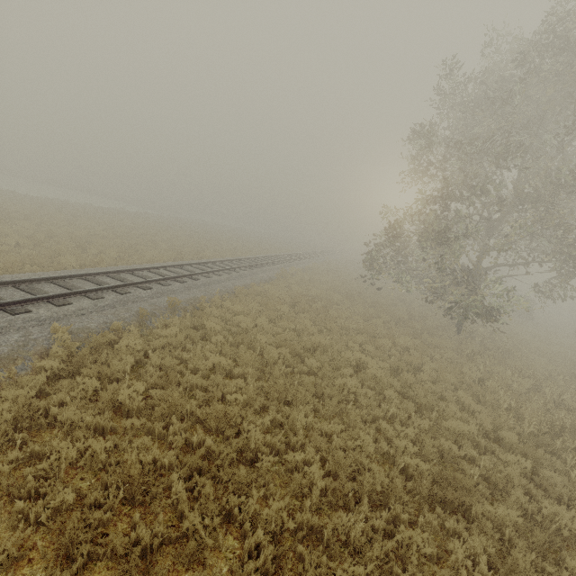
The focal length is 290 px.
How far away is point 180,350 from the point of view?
27.3 ft

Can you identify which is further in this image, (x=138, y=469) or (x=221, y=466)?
(x=221, y=466)

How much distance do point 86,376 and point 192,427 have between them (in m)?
2.60

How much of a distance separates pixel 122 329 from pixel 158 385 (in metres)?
2.75

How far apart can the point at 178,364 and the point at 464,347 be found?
13545 millimetres

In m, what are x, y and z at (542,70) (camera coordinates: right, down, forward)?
(10.52, -8.99, 11.91)

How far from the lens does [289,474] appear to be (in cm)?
517

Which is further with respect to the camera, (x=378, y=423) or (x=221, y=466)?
(x=378, y=423)

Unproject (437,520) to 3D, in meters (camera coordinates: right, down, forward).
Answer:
(2.71, 4.21, 5.21)

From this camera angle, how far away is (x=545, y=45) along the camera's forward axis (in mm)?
12547

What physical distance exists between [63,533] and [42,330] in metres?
5.22

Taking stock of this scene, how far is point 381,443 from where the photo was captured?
6801mm

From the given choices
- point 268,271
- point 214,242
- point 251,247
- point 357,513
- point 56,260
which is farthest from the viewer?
point 251,247

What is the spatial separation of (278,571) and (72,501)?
3018 millimetres

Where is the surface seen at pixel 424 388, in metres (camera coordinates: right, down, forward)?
(4.39, 3.23, 9.28)

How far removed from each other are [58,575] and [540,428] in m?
11.7

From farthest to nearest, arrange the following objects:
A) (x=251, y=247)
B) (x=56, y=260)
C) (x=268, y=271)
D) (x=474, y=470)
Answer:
1. (x=251, y=247)
2. (x=268, y=271)
3. (x=56, y=260)
4. (x=474, y=470)

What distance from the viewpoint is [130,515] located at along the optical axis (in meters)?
4.28

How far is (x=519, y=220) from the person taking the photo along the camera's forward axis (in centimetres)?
1228

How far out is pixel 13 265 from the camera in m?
10.8

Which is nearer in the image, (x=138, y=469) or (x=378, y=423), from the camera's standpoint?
(x=138, y=469)

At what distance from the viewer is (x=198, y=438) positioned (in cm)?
564

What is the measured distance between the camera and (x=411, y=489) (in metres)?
5.81
